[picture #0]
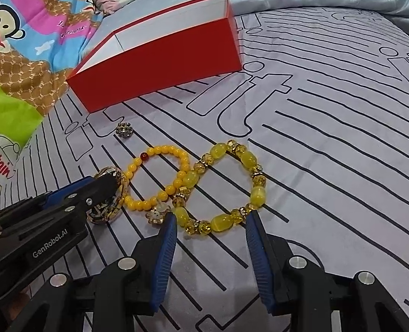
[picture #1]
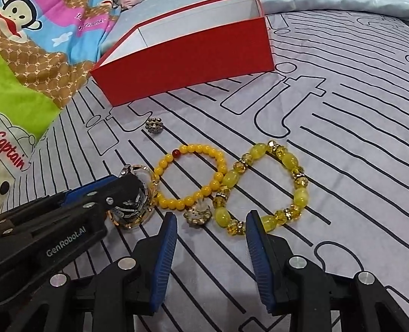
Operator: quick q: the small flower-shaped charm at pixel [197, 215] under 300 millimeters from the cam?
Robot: yes
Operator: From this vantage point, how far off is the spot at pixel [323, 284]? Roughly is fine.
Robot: roughly 64 millimeters
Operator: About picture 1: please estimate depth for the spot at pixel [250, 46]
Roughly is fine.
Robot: roughly 220 millimeters
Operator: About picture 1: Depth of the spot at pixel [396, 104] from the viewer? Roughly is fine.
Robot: roughly 154 millimeters
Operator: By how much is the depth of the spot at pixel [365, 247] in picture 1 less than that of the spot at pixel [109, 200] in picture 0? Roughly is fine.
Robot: 74 millimeters
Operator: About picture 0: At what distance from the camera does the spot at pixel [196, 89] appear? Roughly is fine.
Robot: roughly 248 millimeters
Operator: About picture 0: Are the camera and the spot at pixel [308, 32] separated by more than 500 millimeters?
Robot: no
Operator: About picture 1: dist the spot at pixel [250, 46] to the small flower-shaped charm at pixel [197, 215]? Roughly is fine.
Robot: roughly 179 millimeters
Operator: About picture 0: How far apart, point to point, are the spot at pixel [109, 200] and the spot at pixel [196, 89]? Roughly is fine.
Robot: roughly 148 millimeters
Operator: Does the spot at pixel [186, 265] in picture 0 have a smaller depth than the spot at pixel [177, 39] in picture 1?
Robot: yes
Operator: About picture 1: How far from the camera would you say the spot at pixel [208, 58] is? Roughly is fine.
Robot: roughly 239 millimeters
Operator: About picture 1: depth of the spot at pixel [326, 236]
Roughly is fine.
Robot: roughly 123 millimeters
